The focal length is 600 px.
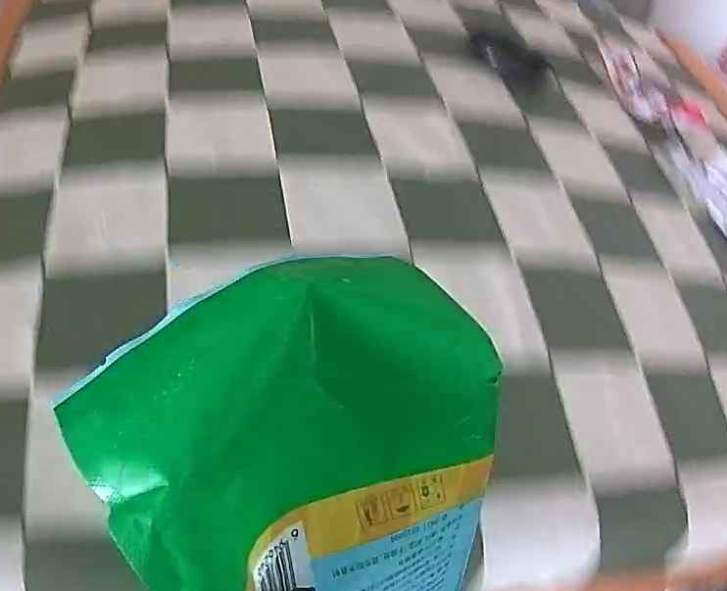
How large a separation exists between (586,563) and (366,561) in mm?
257

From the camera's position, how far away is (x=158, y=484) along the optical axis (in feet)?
0.26

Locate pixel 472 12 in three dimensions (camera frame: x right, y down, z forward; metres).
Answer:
(0.136, -0.332, 0.633)

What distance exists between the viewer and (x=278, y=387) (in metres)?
0.09

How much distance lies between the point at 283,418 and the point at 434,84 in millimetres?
472

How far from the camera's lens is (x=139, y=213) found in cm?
35.3

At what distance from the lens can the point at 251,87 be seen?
45.2 cm

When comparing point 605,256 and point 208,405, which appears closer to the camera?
point 208,405

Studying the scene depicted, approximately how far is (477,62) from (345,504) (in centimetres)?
54.3

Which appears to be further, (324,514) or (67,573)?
(67,573)

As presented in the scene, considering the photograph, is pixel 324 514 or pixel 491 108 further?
pixel 491 108

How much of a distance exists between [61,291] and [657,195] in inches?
19.19

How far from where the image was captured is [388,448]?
10.3 centimetres

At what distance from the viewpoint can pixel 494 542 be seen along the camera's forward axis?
28.3cm

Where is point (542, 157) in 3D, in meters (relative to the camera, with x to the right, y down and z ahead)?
(0.150, -0.120, 0.478)

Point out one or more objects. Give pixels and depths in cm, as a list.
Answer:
- checkered table (342, 194): 39.4 cm
- black lid (508, 52): 55.8 cm

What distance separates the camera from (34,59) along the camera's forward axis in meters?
0.45

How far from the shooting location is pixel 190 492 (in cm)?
7.9
